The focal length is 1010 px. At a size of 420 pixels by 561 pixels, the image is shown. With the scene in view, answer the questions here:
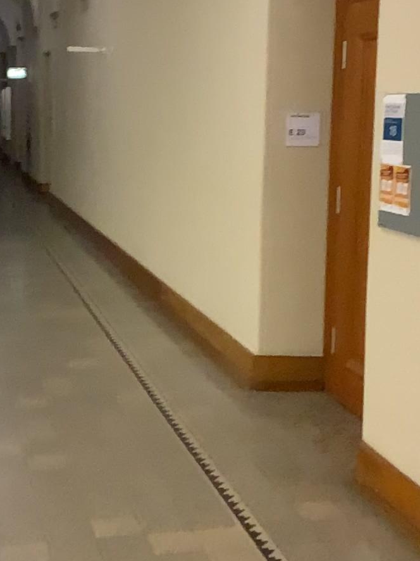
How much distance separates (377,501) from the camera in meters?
4.51

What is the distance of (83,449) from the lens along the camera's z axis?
5.02 meters

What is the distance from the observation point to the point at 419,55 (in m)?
4.12

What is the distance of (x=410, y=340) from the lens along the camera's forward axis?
4341mm

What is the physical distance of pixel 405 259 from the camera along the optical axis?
4336 millimetres
